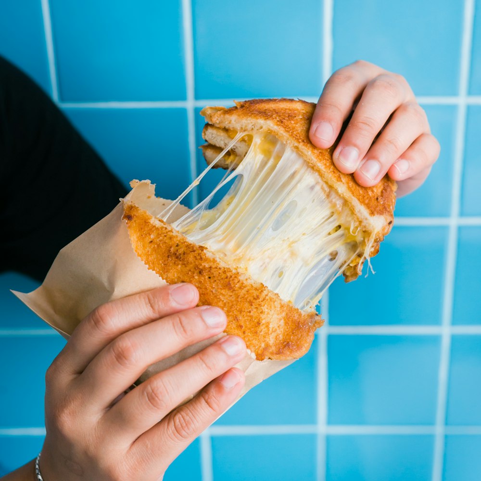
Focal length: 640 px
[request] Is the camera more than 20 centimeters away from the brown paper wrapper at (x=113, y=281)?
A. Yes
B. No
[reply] A
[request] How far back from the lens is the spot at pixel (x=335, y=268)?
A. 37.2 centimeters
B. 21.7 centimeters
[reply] A
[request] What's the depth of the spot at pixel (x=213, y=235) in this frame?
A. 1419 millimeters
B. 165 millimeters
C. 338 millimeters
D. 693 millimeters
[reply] C
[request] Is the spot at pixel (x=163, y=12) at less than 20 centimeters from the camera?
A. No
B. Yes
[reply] A
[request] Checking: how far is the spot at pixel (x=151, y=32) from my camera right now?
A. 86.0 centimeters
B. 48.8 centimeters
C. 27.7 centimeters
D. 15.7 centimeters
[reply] B
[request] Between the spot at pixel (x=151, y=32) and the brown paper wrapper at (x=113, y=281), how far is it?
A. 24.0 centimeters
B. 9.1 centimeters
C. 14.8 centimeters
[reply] A
